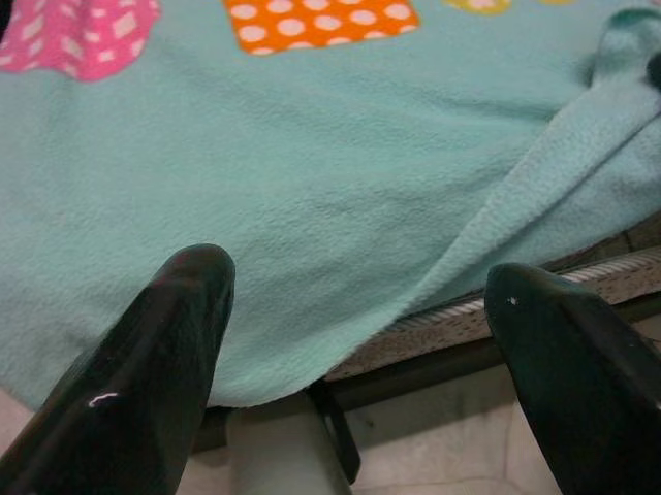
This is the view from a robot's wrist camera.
Q1. how far away is the point at <278, 75> from the camera in this shot
Answer in millimeters. No need to be exact.
A1. 263

Q2. how far away is the point at <183, 272> from the camera in this shot
Answer in millimeters. No need to be exact.
A2. 82

Q3. how far away is the point at <241, 441> from the camera in this shot
Answer in millimeters. No need to be exact.
A3. 262

Q4. how far away is the point at <136, 106> from the camera in this shot
Answer in millimeters. No need to be exact.
A4. 239

Q5. how far away is the point at <160, 237> from the camera in this shot
Answer in millimeters. No need to be exact.
A5. 197

Q6. how far away is the point at <578, 469> from the camera in this shot
Answer in millimeters. No need to be exact.
A6. 67

Q7. If I'm looking through this camera, how far away is the point at <490, 450>? Answer in millimeters. No need to be exact.
A7. 574

Q8. Between the point at <241, 441> and the point at <183, 272>, how far is it? Answer in millimeters. No need to be exact.
A8. 218

